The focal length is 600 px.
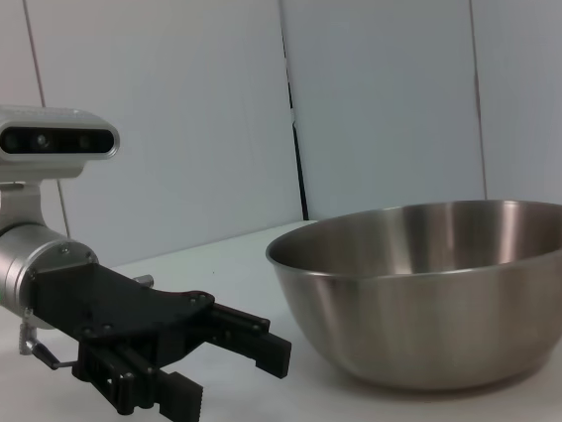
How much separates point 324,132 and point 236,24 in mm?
226

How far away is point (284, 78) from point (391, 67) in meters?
0.24

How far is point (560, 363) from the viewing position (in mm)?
407

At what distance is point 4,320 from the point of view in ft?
2.32

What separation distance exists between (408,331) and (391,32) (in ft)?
1.90

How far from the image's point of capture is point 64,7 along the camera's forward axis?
85.0 cm

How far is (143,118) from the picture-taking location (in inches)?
35.91

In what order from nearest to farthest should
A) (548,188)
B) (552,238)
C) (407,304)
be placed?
(407,304) → (552,238) → (548,188)

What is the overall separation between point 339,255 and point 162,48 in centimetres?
56.5

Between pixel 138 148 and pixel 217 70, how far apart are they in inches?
7.25

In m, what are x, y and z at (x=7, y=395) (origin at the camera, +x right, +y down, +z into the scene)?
(-0.220, 0.148, 0.484)

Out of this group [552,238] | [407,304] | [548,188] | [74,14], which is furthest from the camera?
[74,14]

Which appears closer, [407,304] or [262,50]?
[407,304]

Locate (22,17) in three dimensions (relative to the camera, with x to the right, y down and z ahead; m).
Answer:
(-0.355, -0.266, 0.828)

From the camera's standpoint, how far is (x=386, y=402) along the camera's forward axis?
1.257 ft

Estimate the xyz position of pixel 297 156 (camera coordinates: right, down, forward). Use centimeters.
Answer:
(3.0, -9.6, 105.6)

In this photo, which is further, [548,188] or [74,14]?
[74,14]

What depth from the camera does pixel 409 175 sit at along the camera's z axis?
840 millimetres

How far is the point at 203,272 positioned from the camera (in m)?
0.78

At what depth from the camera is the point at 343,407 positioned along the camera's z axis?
38.4 cm

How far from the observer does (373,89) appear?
87.5 centimetres

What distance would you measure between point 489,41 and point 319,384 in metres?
0.48

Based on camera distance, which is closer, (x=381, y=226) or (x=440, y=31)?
(x=381, y=226)
